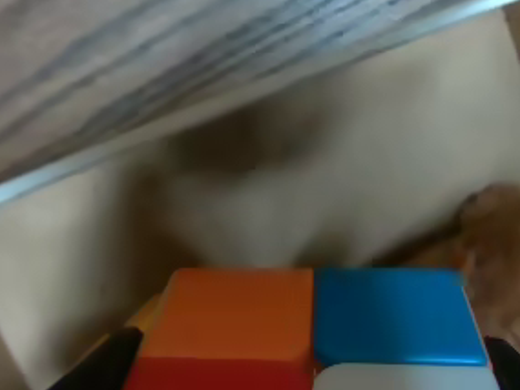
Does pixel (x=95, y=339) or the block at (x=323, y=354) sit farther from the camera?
pixel (x=95, y=339)
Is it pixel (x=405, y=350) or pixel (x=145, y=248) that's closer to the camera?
pixel (x=405, y=350)
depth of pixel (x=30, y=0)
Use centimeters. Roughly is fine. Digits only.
18
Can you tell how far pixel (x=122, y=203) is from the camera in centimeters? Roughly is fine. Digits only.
19
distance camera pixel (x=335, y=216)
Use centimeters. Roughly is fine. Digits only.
18
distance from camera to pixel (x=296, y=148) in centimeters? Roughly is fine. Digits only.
18
